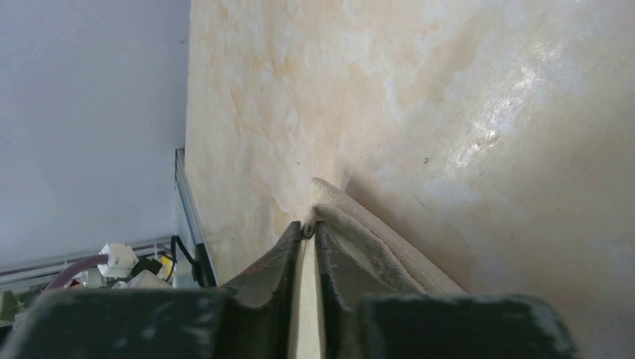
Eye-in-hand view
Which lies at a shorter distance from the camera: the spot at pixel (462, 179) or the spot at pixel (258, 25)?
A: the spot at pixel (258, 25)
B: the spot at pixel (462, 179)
B
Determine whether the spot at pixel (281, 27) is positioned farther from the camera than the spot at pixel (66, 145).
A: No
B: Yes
A
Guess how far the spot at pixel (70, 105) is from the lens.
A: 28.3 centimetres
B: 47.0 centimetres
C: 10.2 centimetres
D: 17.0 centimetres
B
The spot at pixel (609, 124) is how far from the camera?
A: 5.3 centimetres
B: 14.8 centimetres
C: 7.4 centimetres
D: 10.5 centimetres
C
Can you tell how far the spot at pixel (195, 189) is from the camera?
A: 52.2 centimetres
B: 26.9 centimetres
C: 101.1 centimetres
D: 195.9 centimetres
A
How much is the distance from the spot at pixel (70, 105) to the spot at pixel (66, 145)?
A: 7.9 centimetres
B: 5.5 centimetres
A
